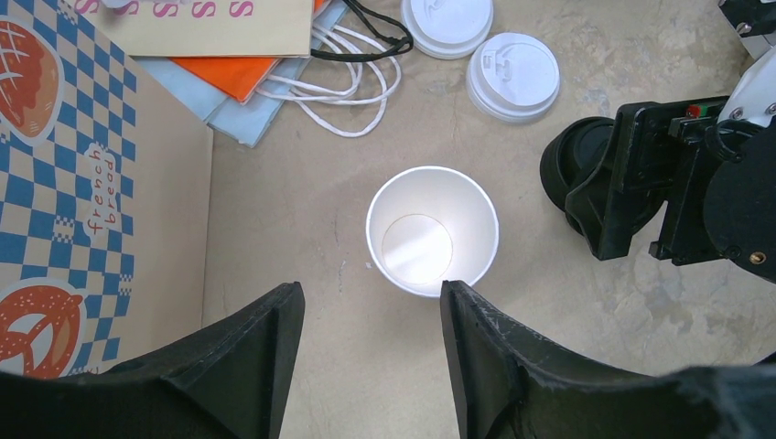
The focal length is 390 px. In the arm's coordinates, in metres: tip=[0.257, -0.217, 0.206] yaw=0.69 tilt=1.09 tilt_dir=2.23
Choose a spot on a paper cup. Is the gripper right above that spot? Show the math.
Paper cup: pixel (432, 221)
Where the gripper would land: (370, 310)
Gap right in the picture ≈ 0.053 m
Gap up in the picture ≈ 0.077 m
Picture right, in the arm's axes = (cos(yaw), sin(yaw)) = (cos(0.69), sin(0.69)) = (0.771, 0.637)
Picture up, in the arm's axes = (-sin(yaw), cos(yaw)) = (-0.637, 0.771)
Move = gap right · picture right + gap up · picture up = 0.053 · (0.771, 0.637) + 0.077 · (-0.637, 0.771) = (-0.008, 0.093) m
Goal = tip + move = (0.257, -0.217) + (-0.008, 0.093) = (0.249, -0.124) m
Distance to move = √((-0.008)² + 0.093²) = 0.093 m
Lined up (within 0.02 m)? 0.093 ≥ 0.02, so no
